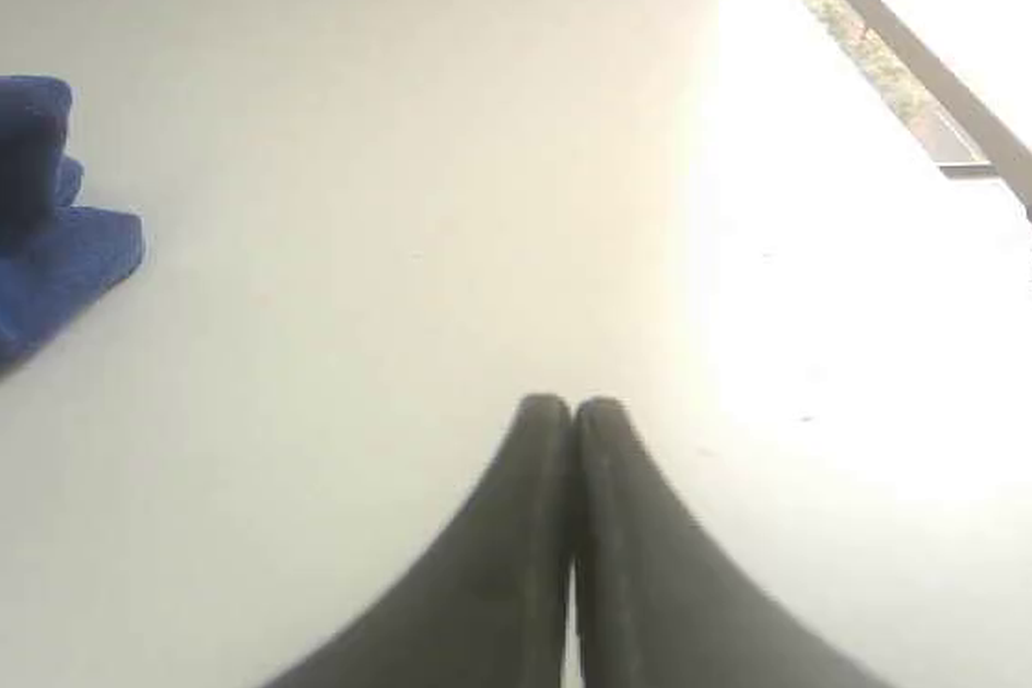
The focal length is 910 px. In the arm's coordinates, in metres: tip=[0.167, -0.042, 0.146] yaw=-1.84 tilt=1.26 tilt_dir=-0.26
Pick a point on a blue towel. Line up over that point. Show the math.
Blue towel: at (37, 216)
Spot straight below the gripper: below the image
Gap right in the image ≈ -0.197 m
Gap up in the image ≈ 0.198 m
Image right, in the arm's axes = (cos(yaw), sin(yaw)) = (cos(-1.84), sin(-1.84)) = (-0.266, -0.964)
Image up, in the arm's axes = (-sin(yaw), cos(yaw)) = (0.964, -0.266)
Move = gap right × image right + gap up × image up = -0.197 × (-0.266, -0.964) + 0.198 × (0.964, -0.266) = (0.243, 0.137) m
New position = tip + move = (0.167, -0.042) + (0.243, 0.137) = (0.410, 0.095) m
Distance to move = √(0.243² + 0.137²) = 0.279 m
Lined up before moving (within 0.02 m)? 0.279 ≥ 0.02, so no
